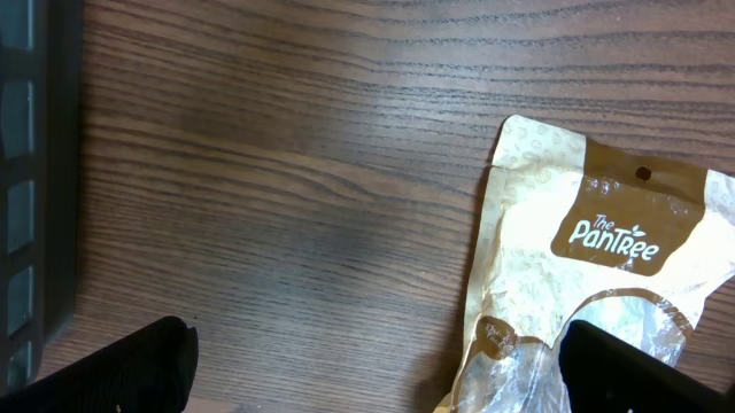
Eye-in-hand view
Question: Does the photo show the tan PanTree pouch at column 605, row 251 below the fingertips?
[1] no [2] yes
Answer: [1]

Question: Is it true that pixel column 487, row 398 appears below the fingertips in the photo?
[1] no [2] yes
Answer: [2]

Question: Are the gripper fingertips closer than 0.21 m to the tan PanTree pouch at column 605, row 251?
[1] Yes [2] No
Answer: [1]

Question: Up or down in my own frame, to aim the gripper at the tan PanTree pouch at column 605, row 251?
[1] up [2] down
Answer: [2]

